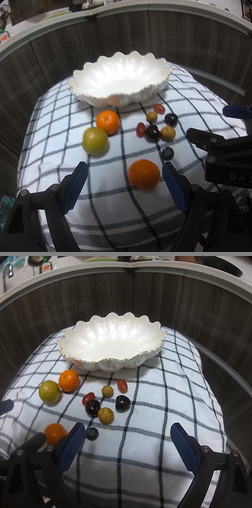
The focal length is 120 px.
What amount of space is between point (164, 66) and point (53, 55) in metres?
0.555

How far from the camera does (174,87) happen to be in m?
0.315

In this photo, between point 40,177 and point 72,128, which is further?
point 72,128

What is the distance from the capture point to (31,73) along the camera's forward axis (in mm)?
397

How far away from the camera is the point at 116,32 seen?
1.846 ft

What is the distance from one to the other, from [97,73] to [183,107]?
0.974ft

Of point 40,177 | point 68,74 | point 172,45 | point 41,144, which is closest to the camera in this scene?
point 40,177

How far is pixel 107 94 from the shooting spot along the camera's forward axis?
0.319 m

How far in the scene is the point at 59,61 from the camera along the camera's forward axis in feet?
1.677

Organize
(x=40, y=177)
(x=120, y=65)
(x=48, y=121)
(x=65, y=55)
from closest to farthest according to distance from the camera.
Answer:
(x=40, y=177)
(x=48, y=121)
(x=120, y=65)
(x=65, y=55)

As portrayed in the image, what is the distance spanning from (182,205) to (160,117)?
0.207 m

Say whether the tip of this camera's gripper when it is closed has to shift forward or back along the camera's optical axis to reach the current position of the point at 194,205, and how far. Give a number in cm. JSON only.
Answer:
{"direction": "back", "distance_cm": 7.8}

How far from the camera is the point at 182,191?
0.213ft

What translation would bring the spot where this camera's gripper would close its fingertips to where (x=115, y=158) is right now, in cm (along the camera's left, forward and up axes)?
(1.5, 7.0, -1.5)

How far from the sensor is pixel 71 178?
0.258 feet

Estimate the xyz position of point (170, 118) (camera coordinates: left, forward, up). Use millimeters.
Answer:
(-87, 219, 15)

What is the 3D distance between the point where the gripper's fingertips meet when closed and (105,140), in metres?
0.073

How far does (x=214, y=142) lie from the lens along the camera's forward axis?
80 millimetres

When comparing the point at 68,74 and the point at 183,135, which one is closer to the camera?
the point at 183,135

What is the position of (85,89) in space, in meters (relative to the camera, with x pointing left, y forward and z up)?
(0.121, 0.333, 0.112)

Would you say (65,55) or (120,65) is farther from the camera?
(65,55)

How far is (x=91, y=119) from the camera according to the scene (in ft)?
0.893

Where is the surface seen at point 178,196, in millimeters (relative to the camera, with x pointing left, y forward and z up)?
(-38, 67, -49)

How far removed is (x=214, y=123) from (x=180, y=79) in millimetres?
191

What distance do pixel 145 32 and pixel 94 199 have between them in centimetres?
72.8

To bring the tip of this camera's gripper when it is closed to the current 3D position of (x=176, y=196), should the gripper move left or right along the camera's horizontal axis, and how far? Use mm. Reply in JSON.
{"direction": "right", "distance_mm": 40}

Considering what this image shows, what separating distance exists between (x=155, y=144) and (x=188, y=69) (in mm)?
559
